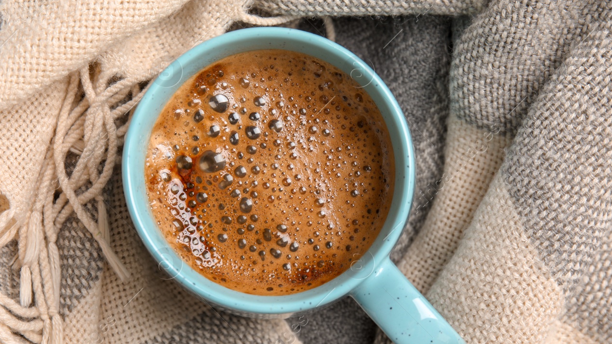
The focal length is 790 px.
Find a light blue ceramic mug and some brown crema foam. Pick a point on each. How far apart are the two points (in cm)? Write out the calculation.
Light blue ceramic mug: pixel (365, 270), depth ≈ 22.8 cm
Brown crema foam: pixel (270, 172), depth ≈ 24.7 cm
Offset across the image ≈ 4.0 cm
Depth offset = 24.7 - 22.8 = 1.9 cm
Distance = sqrt(offset across the image^2 + depth offset^2) = sqrt(4.0^2 + 1.9^2) = 4.4 cm
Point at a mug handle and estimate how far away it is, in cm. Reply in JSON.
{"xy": [408, 320], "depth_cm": 23.0}
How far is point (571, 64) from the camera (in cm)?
24.5
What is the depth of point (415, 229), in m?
0.27
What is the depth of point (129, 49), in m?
0.26
